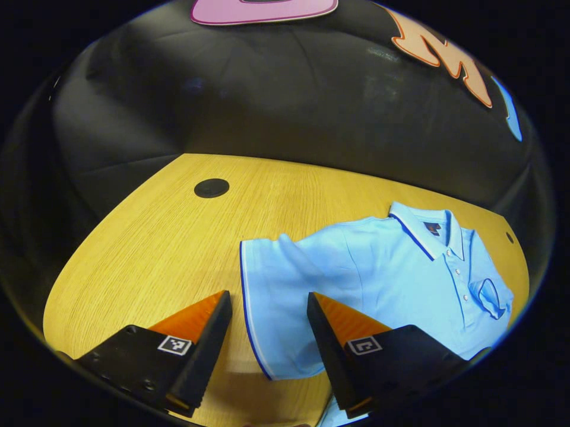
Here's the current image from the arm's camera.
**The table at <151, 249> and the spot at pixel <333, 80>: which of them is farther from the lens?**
The spot at pixel <333, 80>

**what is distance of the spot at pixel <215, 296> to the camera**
12.7 cm

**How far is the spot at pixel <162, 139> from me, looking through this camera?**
31.7 cm

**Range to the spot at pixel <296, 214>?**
24.8 cm

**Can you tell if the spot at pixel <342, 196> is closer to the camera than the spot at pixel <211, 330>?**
No

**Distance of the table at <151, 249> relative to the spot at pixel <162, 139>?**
29.6 cm

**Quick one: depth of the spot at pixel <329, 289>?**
15.4 cm

